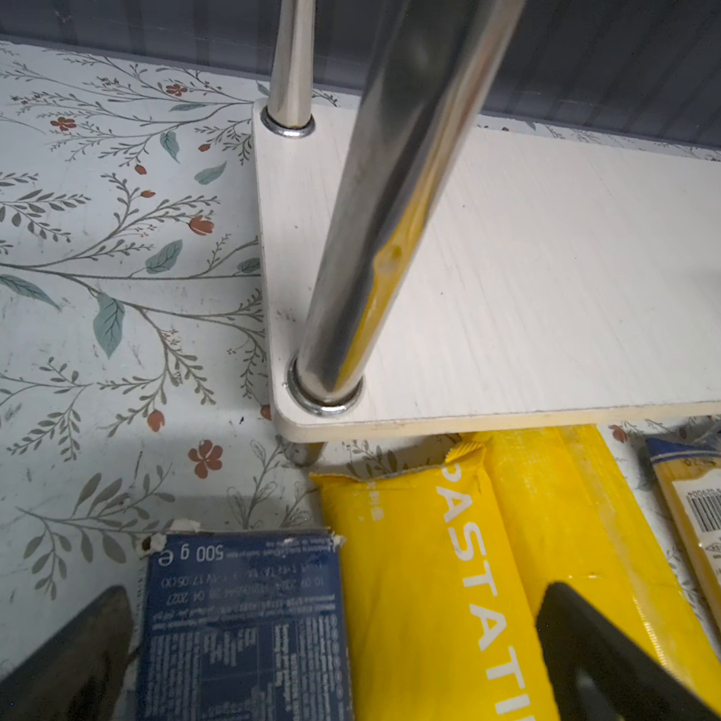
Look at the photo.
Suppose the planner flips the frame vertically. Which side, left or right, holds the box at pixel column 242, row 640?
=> left
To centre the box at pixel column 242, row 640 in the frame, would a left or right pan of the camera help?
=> left
